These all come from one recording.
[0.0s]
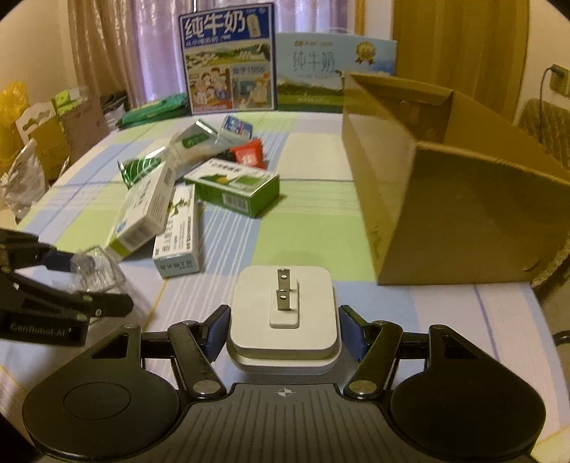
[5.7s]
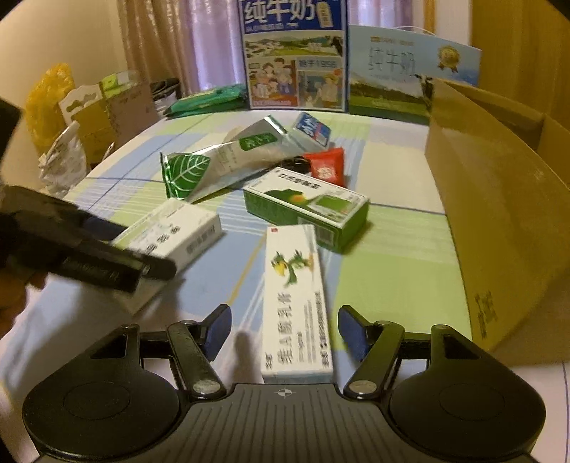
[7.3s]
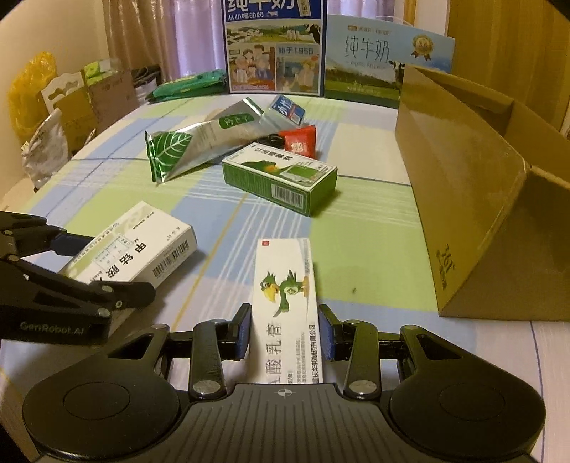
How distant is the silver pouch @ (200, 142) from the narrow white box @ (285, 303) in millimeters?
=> roughly 263mm
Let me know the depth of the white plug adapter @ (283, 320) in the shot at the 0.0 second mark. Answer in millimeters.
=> 121mm from the camera.
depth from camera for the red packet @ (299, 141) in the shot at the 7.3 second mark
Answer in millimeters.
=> Maybe 307mm.
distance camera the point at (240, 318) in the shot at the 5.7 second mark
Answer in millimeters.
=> The camera is 188mm from the point at (240, 318) in the shot at the 5.7 second mark.
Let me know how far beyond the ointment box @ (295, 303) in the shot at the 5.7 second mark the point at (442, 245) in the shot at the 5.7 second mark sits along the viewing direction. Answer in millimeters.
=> My estimate is 93mm.
